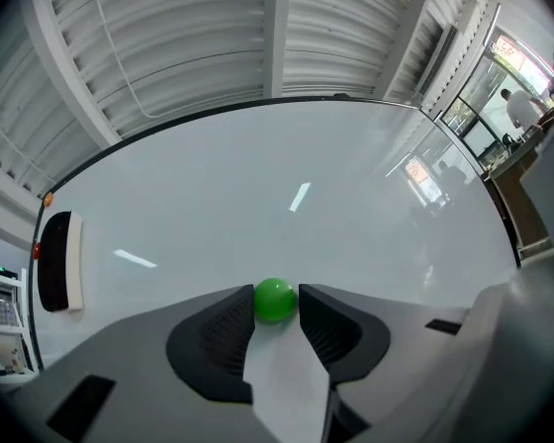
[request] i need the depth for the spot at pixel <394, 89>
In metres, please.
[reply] 1.569 m
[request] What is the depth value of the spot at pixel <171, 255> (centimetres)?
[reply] 11.6 cm
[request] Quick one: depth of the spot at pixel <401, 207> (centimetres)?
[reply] 15.9 cm
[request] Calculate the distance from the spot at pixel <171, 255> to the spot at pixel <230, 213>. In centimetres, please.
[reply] 6.6 cm
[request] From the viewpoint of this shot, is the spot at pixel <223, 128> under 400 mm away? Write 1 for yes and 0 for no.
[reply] 1
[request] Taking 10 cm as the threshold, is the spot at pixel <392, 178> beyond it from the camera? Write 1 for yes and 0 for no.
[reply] 1
